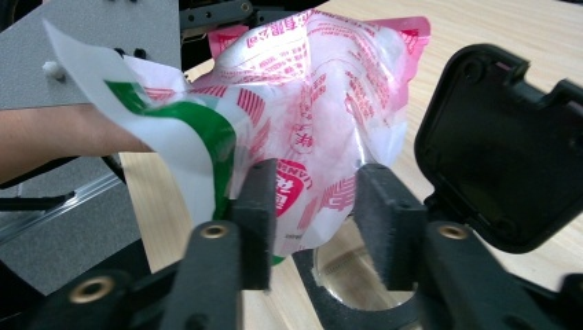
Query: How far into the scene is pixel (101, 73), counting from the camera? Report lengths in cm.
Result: 10.2 cm
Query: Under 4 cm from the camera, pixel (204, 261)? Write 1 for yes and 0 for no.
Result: 0
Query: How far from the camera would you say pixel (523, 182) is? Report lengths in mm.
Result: 117 mm
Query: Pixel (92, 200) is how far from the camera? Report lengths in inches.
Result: 48.4 in
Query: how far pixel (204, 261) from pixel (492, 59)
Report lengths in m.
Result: 0.127 m
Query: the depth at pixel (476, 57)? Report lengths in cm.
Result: 12.2 cm
